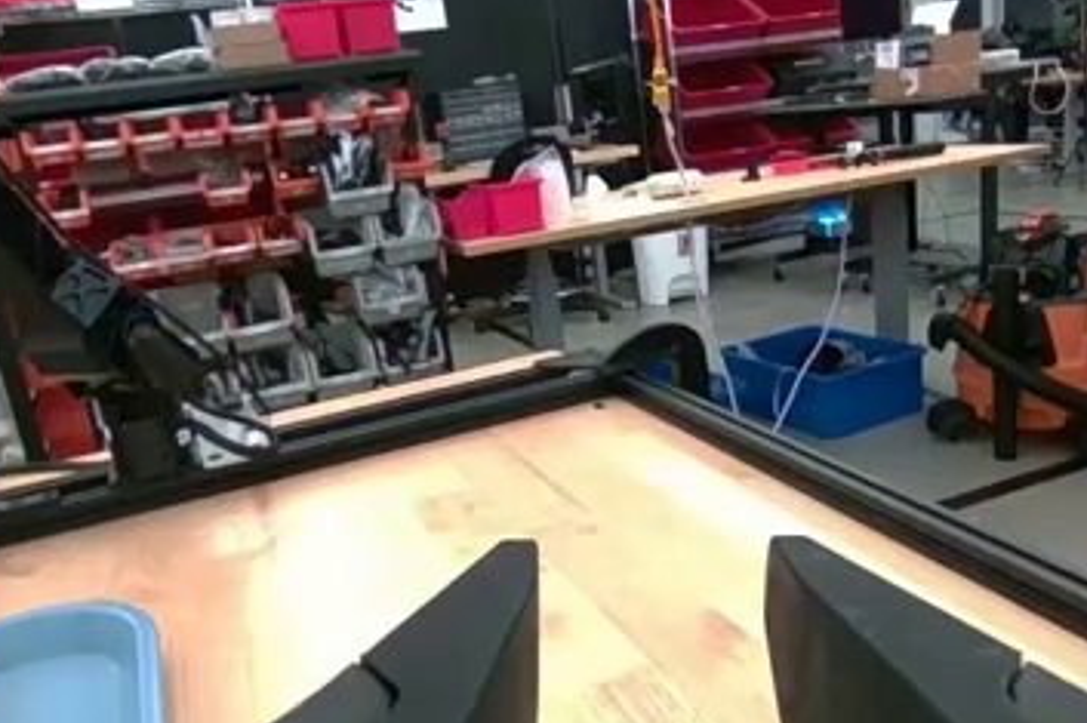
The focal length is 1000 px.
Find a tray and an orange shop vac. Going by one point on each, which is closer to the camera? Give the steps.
Tray: at (66, 659), depth ~ 51.0 cm
Orange shop vac: at (1045, 324), depth ~ 241.3 cm
Compare the depths: 51.0 < 241.3
Answer: tray
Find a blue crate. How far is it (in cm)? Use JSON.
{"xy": [851, 401], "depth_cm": 287.4}
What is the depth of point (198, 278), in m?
2.196
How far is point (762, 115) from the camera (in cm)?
353.9
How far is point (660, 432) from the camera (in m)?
0.739
